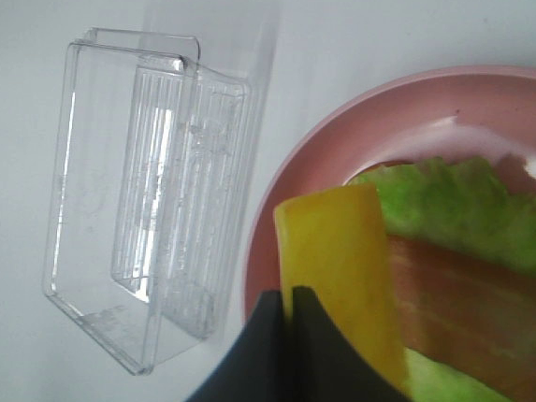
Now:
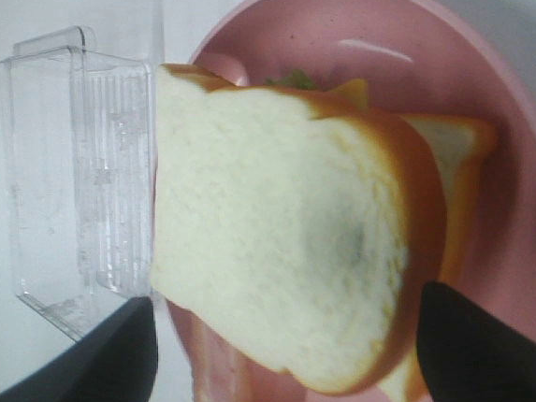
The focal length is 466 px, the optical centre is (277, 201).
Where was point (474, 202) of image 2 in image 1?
out of view
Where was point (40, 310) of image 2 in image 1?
[77, 320]
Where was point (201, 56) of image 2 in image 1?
[347, 109]
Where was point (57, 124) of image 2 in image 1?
[113, 118]
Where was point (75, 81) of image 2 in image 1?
[146, 80]
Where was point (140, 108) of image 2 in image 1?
[227, 129]
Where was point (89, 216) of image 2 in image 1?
[135, 222]
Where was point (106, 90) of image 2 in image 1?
[185, 99]
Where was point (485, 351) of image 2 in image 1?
on the gripper
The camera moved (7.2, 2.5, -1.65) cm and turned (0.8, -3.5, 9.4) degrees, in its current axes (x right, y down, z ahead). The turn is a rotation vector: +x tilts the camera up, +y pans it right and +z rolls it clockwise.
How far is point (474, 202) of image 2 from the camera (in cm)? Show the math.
In image 1: out of view, so can't triangulate
Depth by eye ≈ 15.8 cm
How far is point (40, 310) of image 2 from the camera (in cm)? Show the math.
In image 1: (77, 320)
Lens distortion: small
Corrected for the turn = (77, 320) rotated by (-0.8, 3.5, -9.4) degrees = (131, 352)
Disparity in x = 131 − 40 = 91 px
Pixels from centre = 131 − 277 = -146 px
Depth = (focal length × move right − pixels from centre × move ahead) / disparity = (466 × 7.2 − (-146) × (-1.65)) / 91 = (3355.2 − 240.9) / 91 = 3114.3 / 91 = 34.2 cm
